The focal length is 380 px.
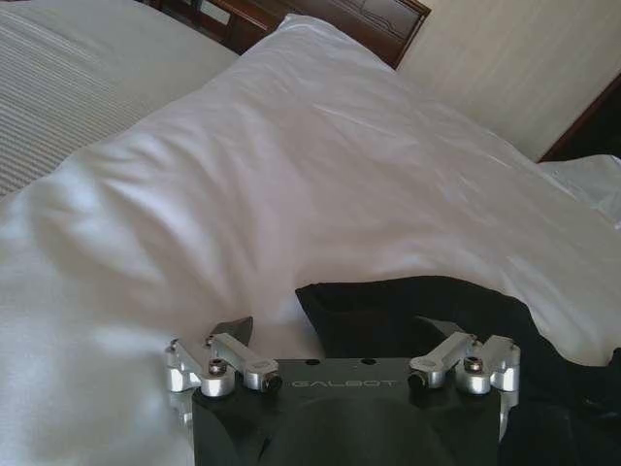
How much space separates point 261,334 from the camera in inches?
7.66

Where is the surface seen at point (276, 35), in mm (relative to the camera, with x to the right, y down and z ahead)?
(-92, -501, 940)

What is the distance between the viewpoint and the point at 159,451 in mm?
129

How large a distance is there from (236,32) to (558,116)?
8.417 feet

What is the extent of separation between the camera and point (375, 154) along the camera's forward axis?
0.489 meters

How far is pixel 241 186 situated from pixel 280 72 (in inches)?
15.37

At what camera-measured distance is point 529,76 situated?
9.584ft

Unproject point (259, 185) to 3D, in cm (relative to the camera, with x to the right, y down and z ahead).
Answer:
(-4.2, -4.1, 29.7)

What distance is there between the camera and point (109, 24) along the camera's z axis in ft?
2.854

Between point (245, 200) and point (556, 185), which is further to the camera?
point (556, 185)

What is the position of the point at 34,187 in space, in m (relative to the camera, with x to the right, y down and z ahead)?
(-0.156, -0.029, 0.212)

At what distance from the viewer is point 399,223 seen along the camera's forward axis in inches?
13.49

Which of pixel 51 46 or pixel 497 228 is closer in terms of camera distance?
pixel 497 228

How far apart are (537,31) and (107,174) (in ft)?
11.190

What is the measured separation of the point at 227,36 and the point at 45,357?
2924 mm

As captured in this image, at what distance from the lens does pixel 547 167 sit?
1469mm

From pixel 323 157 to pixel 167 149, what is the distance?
16.3cm

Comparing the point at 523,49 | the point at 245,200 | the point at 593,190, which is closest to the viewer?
the point at 245,200

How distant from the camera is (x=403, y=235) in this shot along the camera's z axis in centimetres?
32.7

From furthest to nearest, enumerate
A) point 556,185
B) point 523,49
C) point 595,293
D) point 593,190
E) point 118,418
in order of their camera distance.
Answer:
point 523,49 > point 593,190 > point 556,185 > point 595,293 > point 118,418

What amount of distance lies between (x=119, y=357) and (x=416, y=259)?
0.228 meters

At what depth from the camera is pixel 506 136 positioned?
3.176 metres

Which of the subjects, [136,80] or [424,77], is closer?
[136,80]
